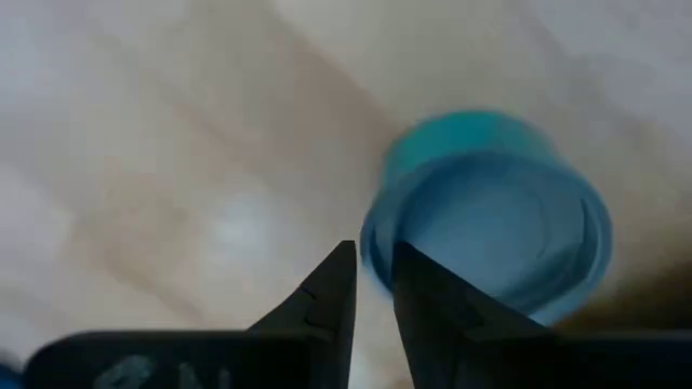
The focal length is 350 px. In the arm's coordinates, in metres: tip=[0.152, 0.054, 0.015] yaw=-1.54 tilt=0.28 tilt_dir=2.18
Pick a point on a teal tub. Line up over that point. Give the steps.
Teal tub: pixel (492, 211)
Spot straight below the gripper: (380, 243)
Error right in the image ≈ 0.035 m
Error up in the image ≈ 0.006 m
Image right, in the arm's axes = (cos(yaw), sin(yaw)) = (cos(-1.54), sin(-1.54)) = (0.031, -1.000)
Image up, in the arm's axes = (-sin(yaw), cos(yaw)) = (1.000, 0.031)
Move = error right × image right + error up × image up = 0.035 × (0.031, -1.000) + 0.006 × (1.000, 0.031) = (0.007, -0.035) m
Target = tip + move = (0.152, 0.054) + (0.007, -0.035) = (0.159, 0.019) m
Distance to move = √(0.007² + (-0.035)²) = 0.036 m
Lined up already (within 0.02 m)? 0.036 ≥ 0.02, so no
